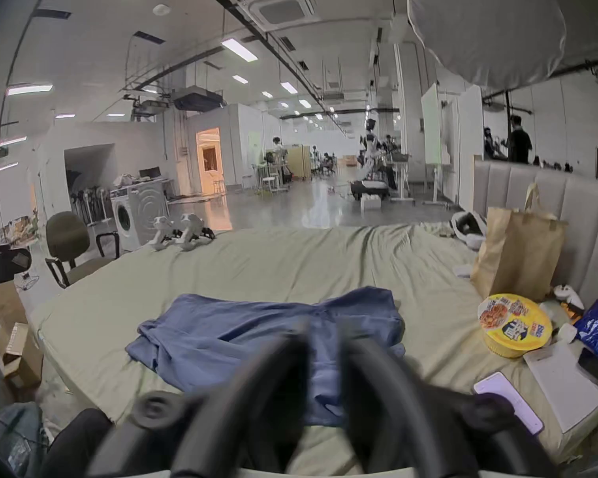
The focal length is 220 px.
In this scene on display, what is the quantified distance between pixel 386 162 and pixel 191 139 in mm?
6692

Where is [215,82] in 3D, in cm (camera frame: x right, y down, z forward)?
(-302.7, -526.7, 618.7)

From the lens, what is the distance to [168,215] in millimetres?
2784

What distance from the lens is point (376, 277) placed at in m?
0.669

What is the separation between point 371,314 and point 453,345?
200mm

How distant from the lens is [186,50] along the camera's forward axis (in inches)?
183.68

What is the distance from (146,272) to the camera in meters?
0.851

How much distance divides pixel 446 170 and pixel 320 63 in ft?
19.928

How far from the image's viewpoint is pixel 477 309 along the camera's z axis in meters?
0.430

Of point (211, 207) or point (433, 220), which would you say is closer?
point (433, 220)

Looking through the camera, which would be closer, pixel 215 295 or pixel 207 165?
pixel 215 295

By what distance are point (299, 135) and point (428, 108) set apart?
4.719 m

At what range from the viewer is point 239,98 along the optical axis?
6.812 m

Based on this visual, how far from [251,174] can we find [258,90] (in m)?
3.086

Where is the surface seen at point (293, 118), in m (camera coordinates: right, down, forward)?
(-0.266, -4.210, 7.138)

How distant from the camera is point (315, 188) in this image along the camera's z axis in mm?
5890

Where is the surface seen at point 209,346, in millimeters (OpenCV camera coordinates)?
(-208, 246, 456)

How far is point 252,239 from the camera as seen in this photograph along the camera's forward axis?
3.743 ft

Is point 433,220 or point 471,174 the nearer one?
point 471,174

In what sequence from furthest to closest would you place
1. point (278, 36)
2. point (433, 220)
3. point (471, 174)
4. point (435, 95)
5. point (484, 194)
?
point (278, 36) > point (435, 95) > point (433, 220) > point (471, 174) > point (484, 194)

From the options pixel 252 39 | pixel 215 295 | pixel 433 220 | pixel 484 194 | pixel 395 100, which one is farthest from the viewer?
pixel 395 100

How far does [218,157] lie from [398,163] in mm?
6017

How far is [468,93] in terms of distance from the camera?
1.901m
